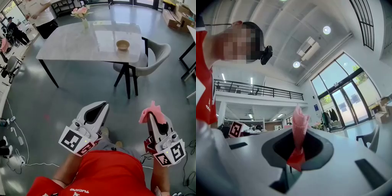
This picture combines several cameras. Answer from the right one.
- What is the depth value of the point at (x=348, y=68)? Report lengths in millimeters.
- ~2372 mm
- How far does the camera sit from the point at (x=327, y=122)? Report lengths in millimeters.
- ~2932 mm
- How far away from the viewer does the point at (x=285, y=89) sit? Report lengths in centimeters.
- ~439.7 cm
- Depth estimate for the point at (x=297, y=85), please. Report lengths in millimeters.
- ~5434 mm
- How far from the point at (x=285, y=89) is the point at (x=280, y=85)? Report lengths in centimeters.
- ~47.0 cm
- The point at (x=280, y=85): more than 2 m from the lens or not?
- yep
